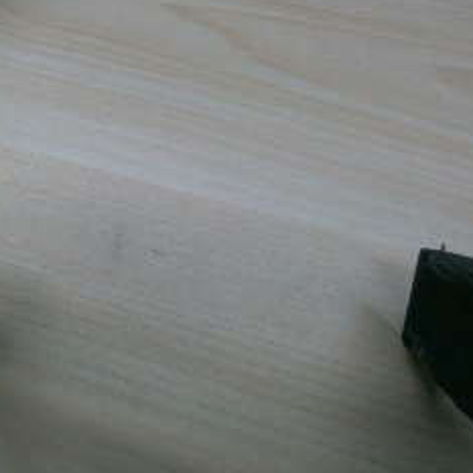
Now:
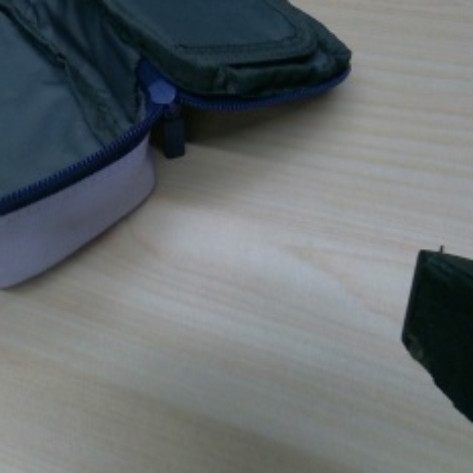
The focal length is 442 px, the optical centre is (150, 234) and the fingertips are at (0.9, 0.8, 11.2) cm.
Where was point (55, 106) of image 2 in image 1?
out of view
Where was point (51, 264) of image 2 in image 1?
out of view
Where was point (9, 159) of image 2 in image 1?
out of view
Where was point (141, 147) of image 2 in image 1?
out of view
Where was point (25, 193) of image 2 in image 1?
out of view
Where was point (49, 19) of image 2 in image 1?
out of view
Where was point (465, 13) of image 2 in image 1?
out of view
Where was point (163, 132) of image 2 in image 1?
out of view
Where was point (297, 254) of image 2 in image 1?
[177, 11]
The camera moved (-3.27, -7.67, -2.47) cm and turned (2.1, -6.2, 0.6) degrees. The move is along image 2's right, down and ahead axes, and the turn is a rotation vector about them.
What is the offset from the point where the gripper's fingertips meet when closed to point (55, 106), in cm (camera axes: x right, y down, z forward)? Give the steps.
Match in image 1: out of view, so can't triangulate
Depth ~ 21.3 cm
Right of the camera = (x - centre x) * depth / focal length = (55 - 150) * 21.3 / 442 = -4.6 cm
Down from the camera = (y - centre y) * depth / focal length = (106 - 234) * 21.3 / 442 = -6.2 cm
From the fingertips = (right, down, depth) - fingertips = (-4.6, -6.2, 21.3) - (0.9, 0.8, 11.2) = (-5.5, -7.0, 10.1) cm
Would closing now pinch that exact spot? no
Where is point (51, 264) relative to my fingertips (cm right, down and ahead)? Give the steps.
Match in image 1: out of view, so can't triangulate
Depth ~ 17.4 cm
Right of the camera = (x - centre x) * depth / focal length = (51 - 150) * 17.4 / 442 = -3.9 cm
Down from the camera = (y - centre y) * depth / focal length = (264 - 234) * 17.4 / 442 = 1.2 cm
From the fingertips = (right, down, depth) - fingertips = (-3.9, 1.2, 17.4) - (0.9, 0.8, 11.2) = (-4.8, 0.4, 6.2) cm
Would closing now pinch that exact spot? no
